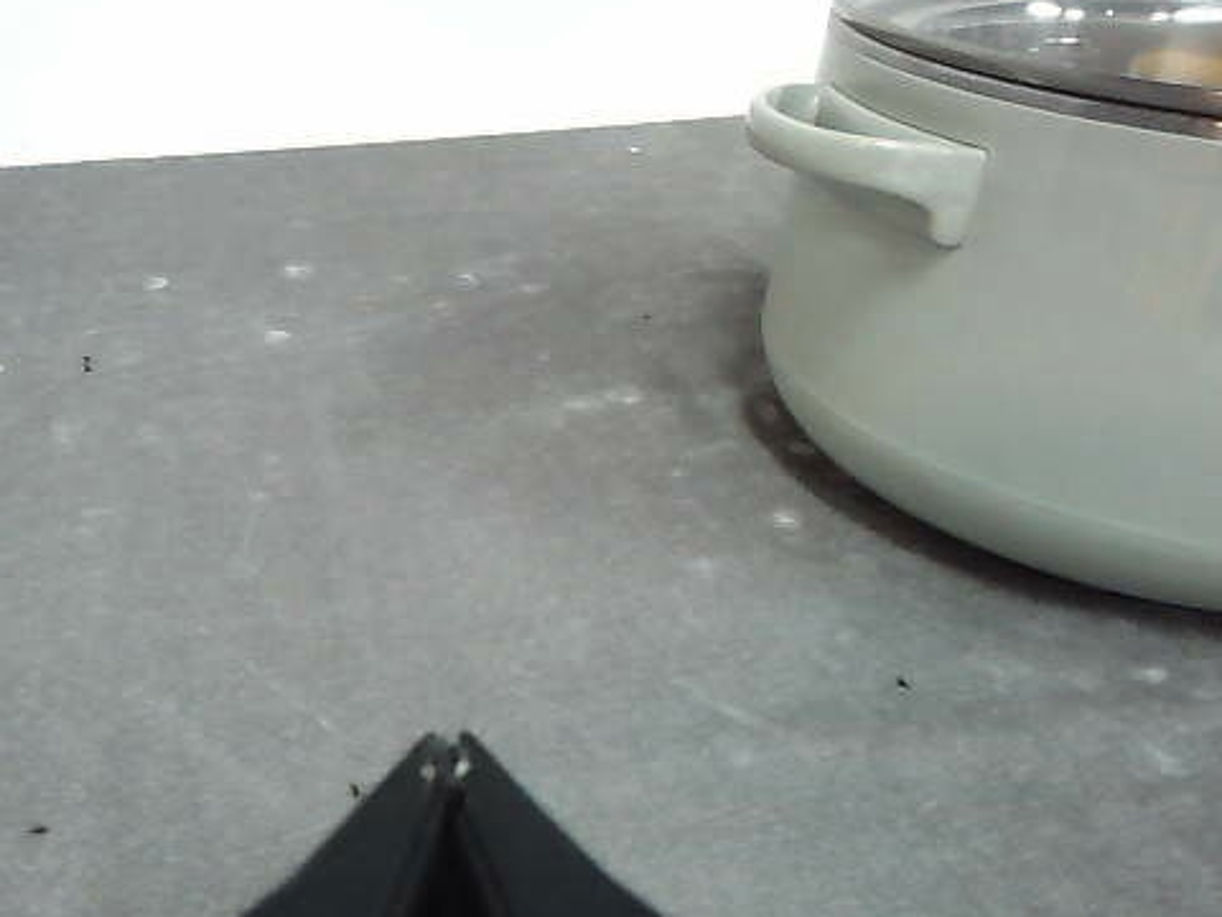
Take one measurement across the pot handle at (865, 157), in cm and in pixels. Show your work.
Real span ≈ 6.2 cm
Edges: (749, 109), (974, 203)
Apparent span = √((974 - 749)² + (203 - 109)²) = 244 px
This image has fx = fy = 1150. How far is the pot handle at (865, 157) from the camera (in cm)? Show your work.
Distance = focal length × real span / apparent span = 1150 × 6.2 / 244 = 29.2 cm
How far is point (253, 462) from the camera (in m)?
0.396
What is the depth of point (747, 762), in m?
0.281
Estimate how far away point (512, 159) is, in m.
0.682
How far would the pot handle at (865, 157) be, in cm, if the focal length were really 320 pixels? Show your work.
Distance = focal length × real span / apparent span = 320 × 6.2 / 244 = 8.1 cm
